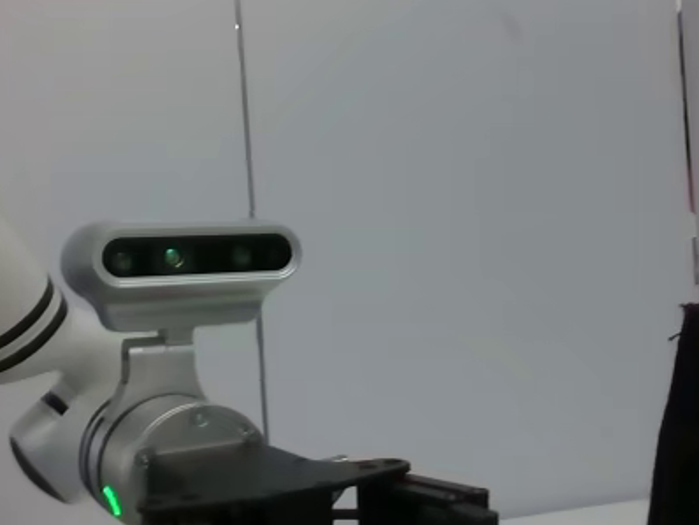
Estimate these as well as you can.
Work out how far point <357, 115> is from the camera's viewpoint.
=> 0.838 meters or so.
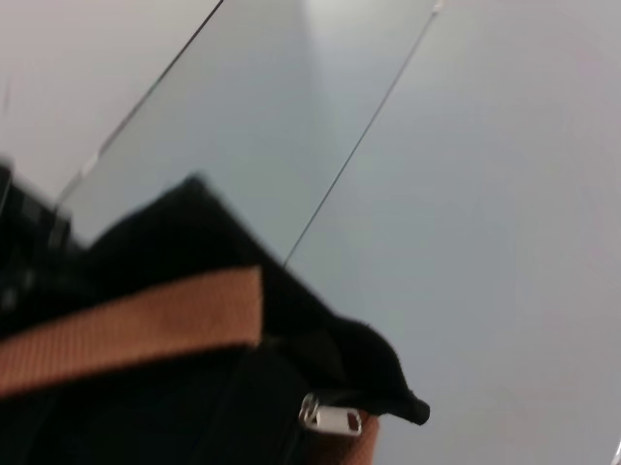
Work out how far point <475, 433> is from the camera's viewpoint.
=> 0.499 meters or so.
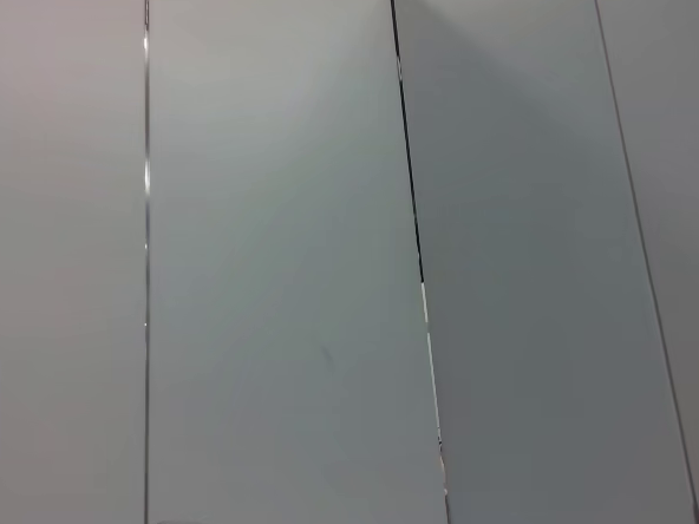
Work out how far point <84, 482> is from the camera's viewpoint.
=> 0.782 meters or so.
